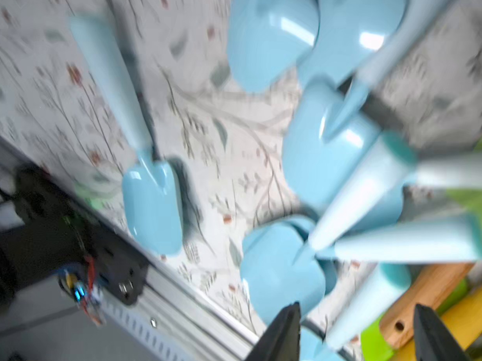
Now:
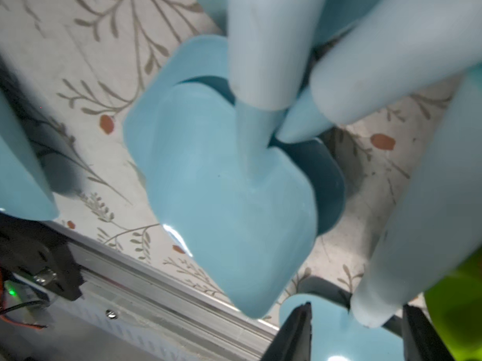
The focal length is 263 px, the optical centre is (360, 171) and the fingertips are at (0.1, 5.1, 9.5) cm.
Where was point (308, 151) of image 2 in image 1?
[325, 263]
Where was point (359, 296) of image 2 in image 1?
[330, 332]
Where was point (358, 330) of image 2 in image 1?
[326, 353]
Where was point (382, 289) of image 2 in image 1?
[343, 328]
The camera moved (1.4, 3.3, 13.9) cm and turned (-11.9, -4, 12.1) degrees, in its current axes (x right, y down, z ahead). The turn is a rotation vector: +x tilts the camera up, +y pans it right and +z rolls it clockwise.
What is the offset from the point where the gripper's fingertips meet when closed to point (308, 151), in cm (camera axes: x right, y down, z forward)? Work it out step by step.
In image 1: (325, 263)
Lens distortion: small, but non-square pixels can throw off triangulation
Estimated depth ~ 8.6 cm
Right of the camera = (x - centre x) * depth / focal length = (308 - 360) * 8.6 / 263 = -1.7 cm
Down from the camera = (y - centre y) * depth / focal length = (151 - 171) * 8.6 / 263 = -0.7 cm
From the fingertips = (right, down, depth) - fingertips = (-1.7, -0.7, 8.6) - (0.1, 5.1, 9.5) = (-1.8, -5.8, -0.9) cm
Would the fingertips close on that exact spot? no
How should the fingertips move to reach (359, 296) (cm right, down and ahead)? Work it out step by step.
In image 1: (330, 332)
Lens distortion: small, but non-square pixels can throw off triangulation
Estimated depth ~ 10.6 cm
Right of the camera ~ -0.1 cm
Down from the camera ~ 4.7 cm
From the fingertips = (right, down, depth) - fingertips = (-0.1, 4.7, 10.6) - (0.1, 5.1, 9.5) = (-0.2, -0.4, 1.1) cm
Would the fingertips close on that exact spot? maybe
